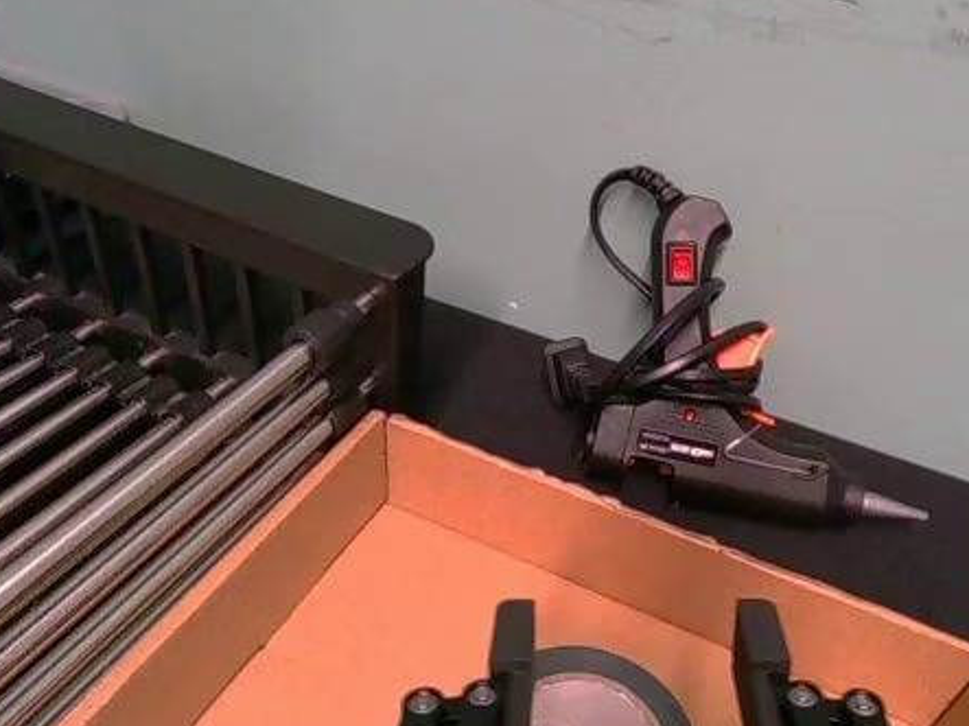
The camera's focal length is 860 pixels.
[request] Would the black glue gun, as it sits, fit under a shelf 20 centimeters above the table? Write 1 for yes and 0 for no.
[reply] 1
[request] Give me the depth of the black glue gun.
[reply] 30.7 centimeters
